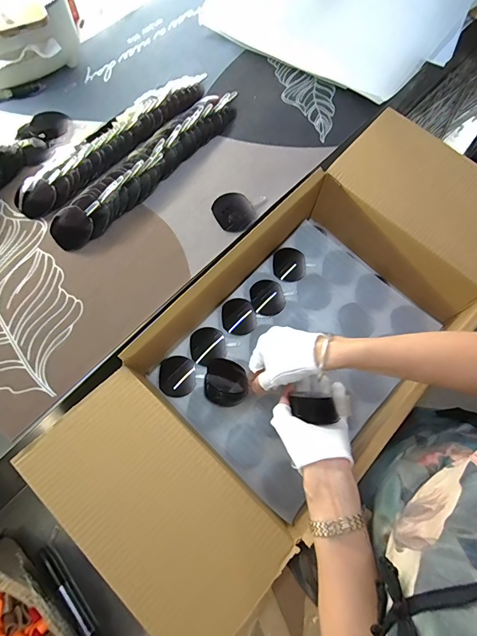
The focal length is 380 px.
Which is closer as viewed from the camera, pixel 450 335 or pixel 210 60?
pixel 450 335

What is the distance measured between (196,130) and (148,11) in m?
0.331

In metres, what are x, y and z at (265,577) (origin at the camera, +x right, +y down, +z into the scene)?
(0.029, 0.283, 0.410)

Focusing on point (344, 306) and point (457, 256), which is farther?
point (344, 306)

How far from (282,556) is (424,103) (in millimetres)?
905

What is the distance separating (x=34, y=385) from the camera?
461 mm

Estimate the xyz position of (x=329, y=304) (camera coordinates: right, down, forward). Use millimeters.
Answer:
(155, -23, 637)

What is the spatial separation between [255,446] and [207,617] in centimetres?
21.5

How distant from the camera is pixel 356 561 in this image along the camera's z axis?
360 mm

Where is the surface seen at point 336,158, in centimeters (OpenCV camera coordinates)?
(15.2, -24.8, 58.5)

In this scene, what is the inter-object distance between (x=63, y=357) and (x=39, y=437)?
0.320 ft

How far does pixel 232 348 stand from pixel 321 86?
45.9 centimetres

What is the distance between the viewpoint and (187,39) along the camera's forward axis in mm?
675

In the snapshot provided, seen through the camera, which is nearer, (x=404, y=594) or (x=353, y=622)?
(x=404, y=594)

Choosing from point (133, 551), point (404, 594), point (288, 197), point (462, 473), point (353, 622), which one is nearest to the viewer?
point (404, 594)

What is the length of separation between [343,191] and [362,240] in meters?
0.093

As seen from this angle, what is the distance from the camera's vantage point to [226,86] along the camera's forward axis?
0.624 m

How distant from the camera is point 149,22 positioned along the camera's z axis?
69.5 cm

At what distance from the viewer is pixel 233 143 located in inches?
23.03

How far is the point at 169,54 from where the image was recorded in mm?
664

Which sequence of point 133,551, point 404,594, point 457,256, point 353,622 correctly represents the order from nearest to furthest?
point 404,594 → point 353,622 → point 133,551 → point 457,256

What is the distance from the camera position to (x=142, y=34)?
26.97 inches

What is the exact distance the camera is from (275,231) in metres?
0.639
